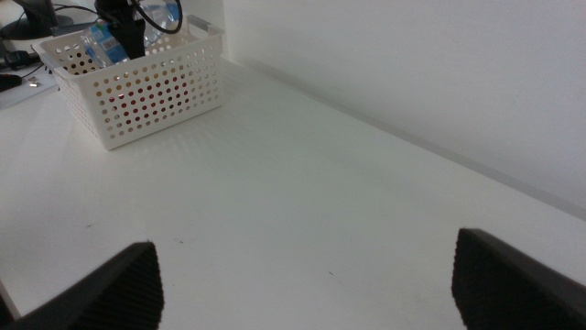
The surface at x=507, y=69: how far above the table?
Measured up from the table, the surface at x=507, y=69 is at 150mm.
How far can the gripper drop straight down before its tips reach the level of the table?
The tool tip's height over the table is 326mm.
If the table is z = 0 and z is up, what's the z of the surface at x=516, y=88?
The surface at x=516, y=88 is 129mm above the table.
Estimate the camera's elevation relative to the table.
The lens's height over the table is 426mm.
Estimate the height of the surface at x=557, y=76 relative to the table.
The surface at x=557, y=76 is 163mm above the table.
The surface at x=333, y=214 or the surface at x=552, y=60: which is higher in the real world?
Of the surface at x=333, y=214 and the surface at x=552, y=60, the surface at x=552, y=60 is higher.
